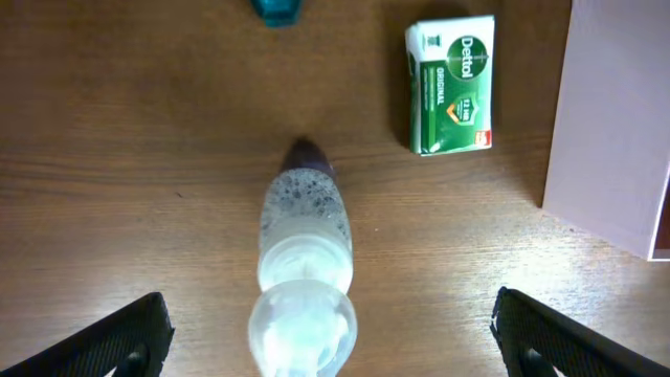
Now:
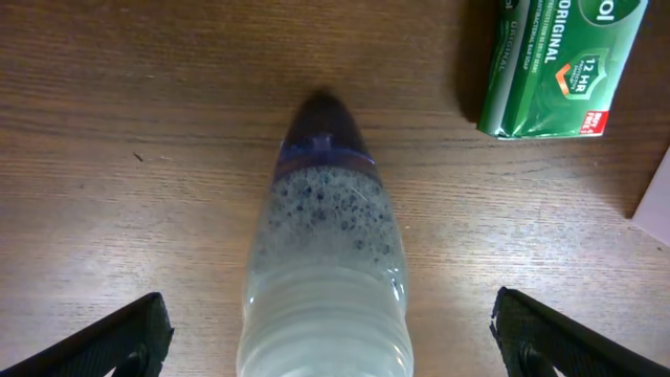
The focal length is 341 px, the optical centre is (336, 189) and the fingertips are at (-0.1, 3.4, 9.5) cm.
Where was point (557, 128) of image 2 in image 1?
[459, 144]
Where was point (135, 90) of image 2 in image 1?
[178, 149]
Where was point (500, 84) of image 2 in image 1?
[415, 120]
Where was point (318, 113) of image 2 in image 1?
[300, 152]
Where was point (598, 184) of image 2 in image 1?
[510, 184]
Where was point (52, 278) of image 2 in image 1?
[114, 295]
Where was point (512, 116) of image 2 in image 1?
[426, 139]
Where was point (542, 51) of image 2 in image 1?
[434, 98]
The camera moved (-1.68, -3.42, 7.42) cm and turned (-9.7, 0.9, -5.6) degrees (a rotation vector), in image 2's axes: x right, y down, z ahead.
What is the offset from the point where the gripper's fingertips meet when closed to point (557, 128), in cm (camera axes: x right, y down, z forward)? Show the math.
Match in image 1: (459, 144)
Lens distortion: small
With the camera's turn undone = (459, 144) rotated by (9.7, -0.9, 5.6) degrees = (464, 96)
Shift in x = 464 - 557 = -93 px
Pixels from centre = 464 - 336 = 128 px
Depth = (focal length * move right - pixels from centre * move ahead) / shift = (341 * (-1.68) - 128 * 7.42) / (-93) = (-572.88 - 949.76) / (-93) = -1522.64 / (-93) = 16.4 cm
Right of the camera ~ 10.8 cm
Down from the camera ~ -3.0 cm
From the fingertips = (right, down, depth) - fingertips = (10.8, -3.0, 16.4) - (-0.1, 3.4, 9.5) = (10.9, -6.4, 6.9) cm
Between the fingers? no
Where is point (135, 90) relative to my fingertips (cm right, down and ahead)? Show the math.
Match in image 1: (178, 149)
Lens distortion: small
With the camera's turn undone = (178, 149) rotated by (9.7, -0.9, 5.6) degrees = (173, 72)
Shift in x = 173 - 135 = 38 px
Pixels from centre = 173 - 336 = -163 px
Depth = (focal length * move right - pixels from centre * move ahead) / shift = (341 * (-1.68) - (-163) * 7.42) / 38 = (-572.88 - (-1209.46)) / 38 = 636.58 / 38 = 16.8 cm
Right of the camera = (x - centre x) * depth / focal length = (135 - 336) * 16.8 / 341 = -9.9 cm
Down from the camera = (y - centre y) * depth / focal length = (90 - 189) * 16.8 / 341 = -4.9 cm
From the fingertips = (right, down, depth) - fingertips = (-9.9, -4.9, 16.8) - (-0.1, 3.4, 9.5) = (-9.8, -8.3, 7.3) cm
Between the fingers? no
